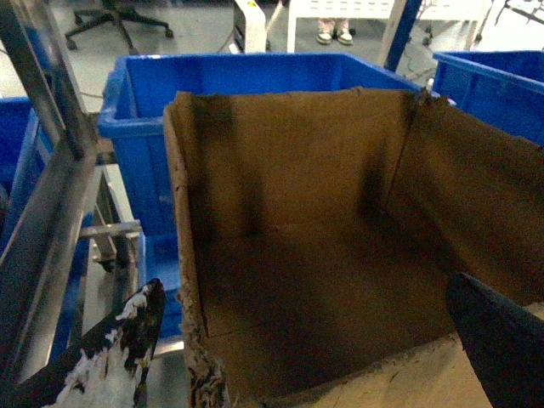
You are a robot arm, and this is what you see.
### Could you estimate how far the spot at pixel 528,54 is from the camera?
Roughly 86.9 centimeters from the viewpoint.

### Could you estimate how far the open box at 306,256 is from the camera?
Roughly 44.9 centimeters from the viewpoint.

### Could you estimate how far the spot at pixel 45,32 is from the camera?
Roughly 60.1 centimeters from the viewpoint.

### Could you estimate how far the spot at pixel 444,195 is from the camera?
Roughly 42.0 centimeters from the viewpoint.

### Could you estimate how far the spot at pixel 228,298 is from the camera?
Roughly 39.2 centimeters from the viewpoint.

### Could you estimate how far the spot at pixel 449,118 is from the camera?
Roughly 39.4 centimeters from the viewpoint.

